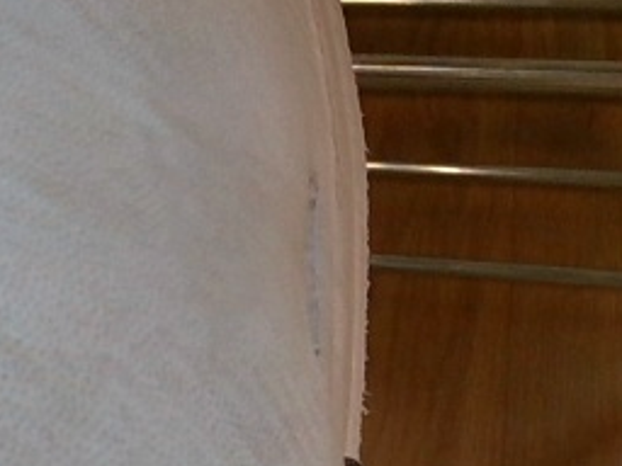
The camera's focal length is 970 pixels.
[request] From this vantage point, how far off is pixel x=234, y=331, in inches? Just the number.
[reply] 3
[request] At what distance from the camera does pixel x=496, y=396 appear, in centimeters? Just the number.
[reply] 53
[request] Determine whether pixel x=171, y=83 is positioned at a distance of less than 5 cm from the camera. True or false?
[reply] false
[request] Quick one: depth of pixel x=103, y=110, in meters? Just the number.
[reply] 0.07
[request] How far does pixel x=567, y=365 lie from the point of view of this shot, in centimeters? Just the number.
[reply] 54
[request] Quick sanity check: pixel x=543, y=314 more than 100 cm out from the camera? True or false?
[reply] false
